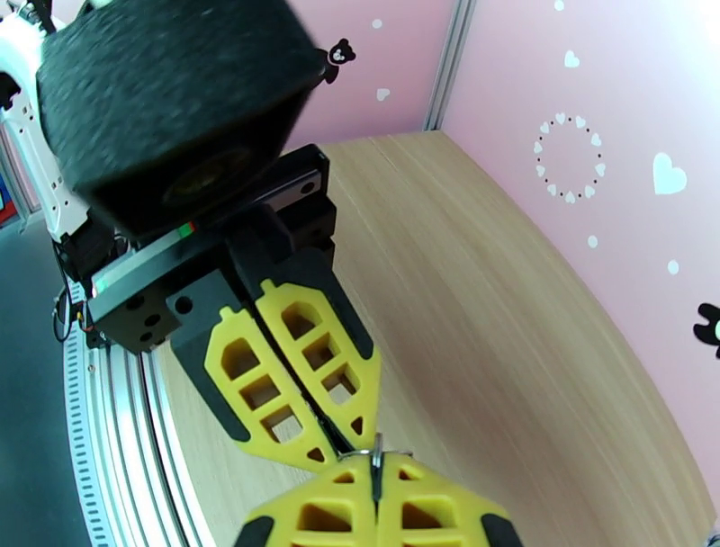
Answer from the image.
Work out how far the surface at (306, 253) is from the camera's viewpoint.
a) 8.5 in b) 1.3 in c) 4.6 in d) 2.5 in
c)
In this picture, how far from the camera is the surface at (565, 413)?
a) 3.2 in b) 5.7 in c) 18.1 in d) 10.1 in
c)
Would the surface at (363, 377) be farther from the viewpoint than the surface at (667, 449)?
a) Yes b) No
b)
